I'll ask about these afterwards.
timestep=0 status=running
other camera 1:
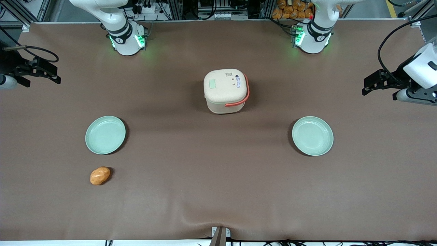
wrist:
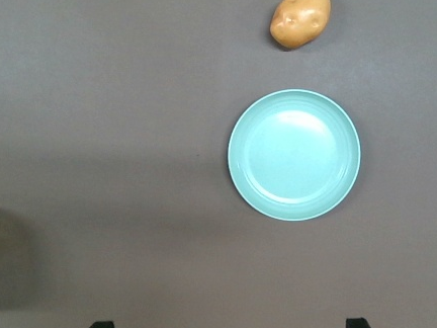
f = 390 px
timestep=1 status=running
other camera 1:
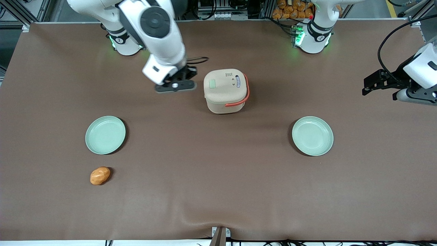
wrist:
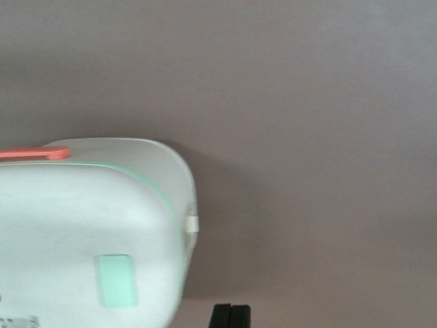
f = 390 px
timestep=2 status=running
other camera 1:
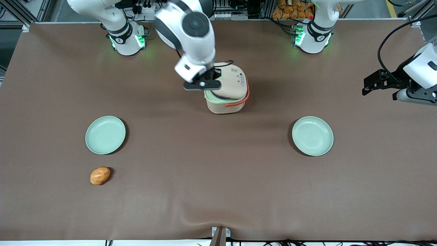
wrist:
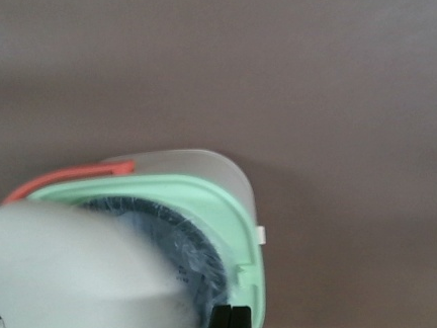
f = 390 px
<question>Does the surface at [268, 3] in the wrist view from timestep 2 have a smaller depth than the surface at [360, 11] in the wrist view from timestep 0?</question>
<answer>Yes.</answer>
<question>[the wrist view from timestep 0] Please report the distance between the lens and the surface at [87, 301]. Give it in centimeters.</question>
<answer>Approx. 67.3cm.</answer>
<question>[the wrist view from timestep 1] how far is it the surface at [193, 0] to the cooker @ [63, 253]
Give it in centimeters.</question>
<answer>Approx. 27.4cm.</answer>
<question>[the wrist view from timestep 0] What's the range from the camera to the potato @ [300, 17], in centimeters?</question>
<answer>Approx. 51.9cm.</answer>
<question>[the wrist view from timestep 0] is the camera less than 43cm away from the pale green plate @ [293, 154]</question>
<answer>No.</answer>
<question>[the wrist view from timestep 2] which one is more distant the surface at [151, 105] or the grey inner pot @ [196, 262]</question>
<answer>The surface at [151, 105].</answer>
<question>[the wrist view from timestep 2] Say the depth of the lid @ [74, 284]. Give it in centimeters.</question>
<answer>Approx. 18.4cm.</answer>
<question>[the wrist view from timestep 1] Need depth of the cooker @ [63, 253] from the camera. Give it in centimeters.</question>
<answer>Approx. 29.9cm.</answer>
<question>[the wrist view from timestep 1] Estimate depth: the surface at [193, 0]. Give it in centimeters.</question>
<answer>Approx. 41.0cm.</answer>
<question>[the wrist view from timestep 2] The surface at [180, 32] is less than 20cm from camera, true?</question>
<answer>No.</answer>
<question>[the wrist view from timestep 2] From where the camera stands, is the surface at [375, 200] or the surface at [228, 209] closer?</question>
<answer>The surface at [228, 209].</answer>
